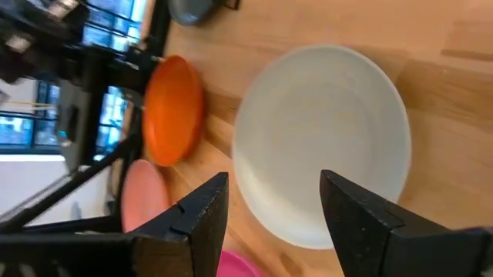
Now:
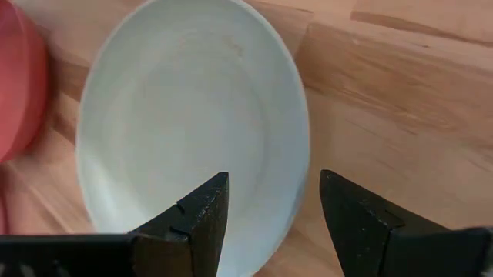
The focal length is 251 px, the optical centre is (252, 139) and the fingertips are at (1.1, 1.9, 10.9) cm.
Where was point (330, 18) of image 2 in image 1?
[423, 56]
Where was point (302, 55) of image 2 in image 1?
[401, 83]
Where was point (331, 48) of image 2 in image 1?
[425, 77]
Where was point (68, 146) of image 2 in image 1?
[216, 152]
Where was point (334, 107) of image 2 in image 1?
[429, 119]
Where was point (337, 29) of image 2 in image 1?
[429, 63]
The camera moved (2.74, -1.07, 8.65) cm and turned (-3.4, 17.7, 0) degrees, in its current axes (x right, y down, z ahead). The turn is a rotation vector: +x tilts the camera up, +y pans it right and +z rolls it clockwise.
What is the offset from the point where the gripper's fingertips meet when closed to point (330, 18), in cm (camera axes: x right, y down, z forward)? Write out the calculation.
Match in image 1: (423, 56)
Lens distortion: small
Corrected for the turn = (423, 56) rotated by (3.4, -17.7, 0) degrees = (329, 52)
Disparity in y = 52 - 18 = 34 px
Pixels from centre = 52 - 139 = -87 px
Depth = (focal length · move down - pixels from centre · move ahead) / disparity = (251 · (-1.07) - (-87) · 8.65) / 34 = (-268.57 - (-752.55)) / 34 = 483.98 / 34 = 14.2 cm
Right of the camera = (x - centre x) · depth / focal length = (330 - 252) · 14.2 / 251 = 4.4 cm
Down from the camera = (y - centre y) · depth / focal length = (18 - 139) · 14.2 / 251 = -6.8 cm
From the fingertips = (right, down, depth) - fingertips = (4.4, -6.8, 14.2) - (1.1, 1.9, 10.9) = (3.3, -8.7, 3.3) cm
Is that point where the fingertips would close? no
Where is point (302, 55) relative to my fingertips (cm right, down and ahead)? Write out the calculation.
Match in image 1: (401, 83)
Lens distortion: small
Corrected for the turn = (401, 83) rotated by (3.4, -17.7, 0) degrees = (311, 75)
Disparity in y = 75 - 55 = 20 px
Pixels from centre = 75 - 139 = -64 px
Depth = (focal length · move down - pixels from centre · move ahead) / disparity = (251 · (-1.07) - (-64) · 8.65) / 20 = (-268.57 - (-553.6)) / 20 = 285.03 / 20 = 14.3 cm
Right of the camera = (x - centre x) · depth / focal length = (302 - 252) · 14.3 / 251 = 2.8 cm
Down from the camera = (y - centre y) · depth / focal length = (55 - 139) · 14.3 / 251 = -4.8 cm
From the fingertips = (right, down, depth) - fingertips = (2.8, -4.8, 14.3) - (1.1, 1.9, 10.9) = (1.7, -6.7, 3.4) cm
Is that point where the fingertips would close? no
